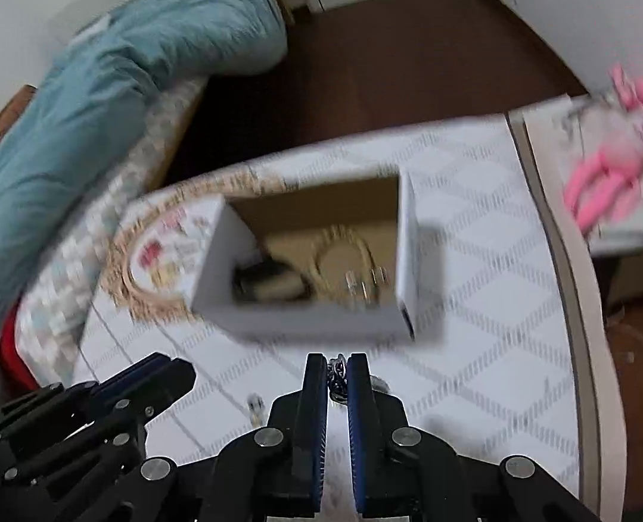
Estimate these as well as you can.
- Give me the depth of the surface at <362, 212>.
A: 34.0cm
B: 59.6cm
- A: 34.0cm
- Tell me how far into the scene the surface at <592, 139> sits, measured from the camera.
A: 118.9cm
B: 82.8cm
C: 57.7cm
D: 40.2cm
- C: 57.7cm
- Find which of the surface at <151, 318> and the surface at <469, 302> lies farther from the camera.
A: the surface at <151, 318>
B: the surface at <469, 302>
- A: the surface at <151, 318>
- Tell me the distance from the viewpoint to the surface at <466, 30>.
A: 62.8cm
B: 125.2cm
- B: 125.2cm
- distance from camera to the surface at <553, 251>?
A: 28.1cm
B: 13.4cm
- A: 28.1cm
